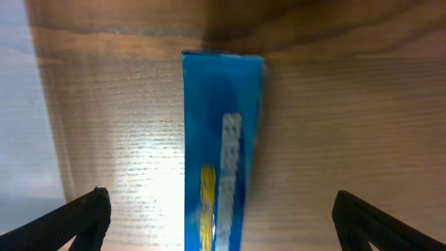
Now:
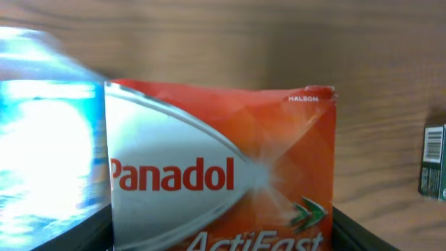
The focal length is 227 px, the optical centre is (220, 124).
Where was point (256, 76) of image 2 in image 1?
out of view
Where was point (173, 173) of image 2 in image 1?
moved
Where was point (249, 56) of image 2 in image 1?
out of view
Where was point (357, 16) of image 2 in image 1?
out of view
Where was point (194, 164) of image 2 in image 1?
moved
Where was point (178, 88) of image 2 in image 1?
moved
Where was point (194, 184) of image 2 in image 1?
moved
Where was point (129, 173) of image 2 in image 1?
moved
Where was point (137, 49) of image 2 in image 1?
out of view
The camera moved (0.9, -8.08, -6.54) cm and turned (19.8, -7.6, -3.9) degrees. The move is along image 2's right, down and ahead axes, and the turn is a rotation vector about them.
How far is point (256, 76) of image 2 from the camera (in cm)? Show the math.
Match in image 1: out of view, so can't triangulate
Depth ≈ 24.1 cm
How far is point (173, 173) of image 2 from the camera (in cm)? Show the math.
Match in image 1: it moved, so can't triangulate
Depth ≈ 6.2 cm
